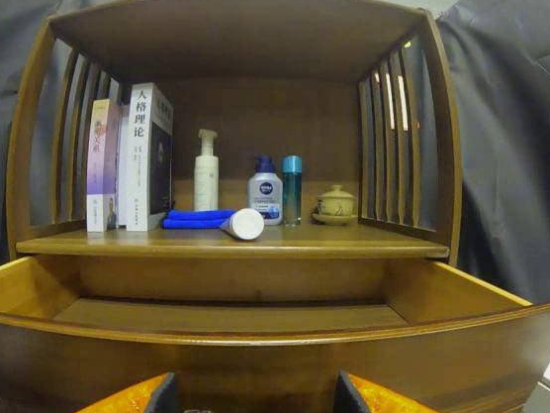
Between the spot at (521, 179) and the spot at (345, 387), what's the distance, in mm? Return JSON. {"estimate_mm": 1101}
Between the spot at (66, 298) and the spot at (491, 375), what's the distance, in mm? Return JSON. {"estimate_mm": 496}
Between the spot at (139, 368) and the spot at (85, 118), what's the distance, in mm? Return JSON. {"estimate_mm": 529}
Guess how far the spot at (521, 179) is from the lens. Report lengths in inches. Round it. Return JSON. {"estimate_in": 33}
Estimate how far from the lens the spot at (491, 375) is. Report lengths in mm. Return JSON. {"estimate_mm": 143}
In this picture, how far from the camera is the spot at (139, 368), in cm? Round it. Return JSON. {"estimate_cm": 13}
